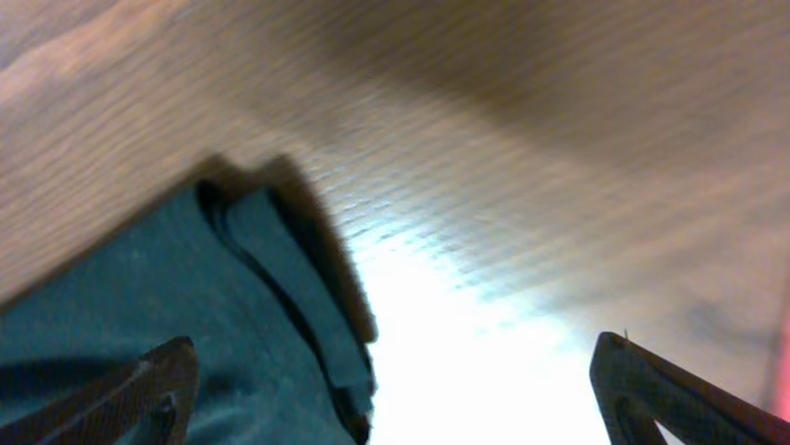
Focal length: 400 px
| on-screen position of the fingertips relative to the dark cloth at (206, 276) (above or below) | Below. |
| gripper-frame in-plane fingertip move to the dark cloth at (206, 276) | 80 mm left / 22 mm down. |
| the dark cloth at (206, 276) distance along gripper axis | 74 mm. |
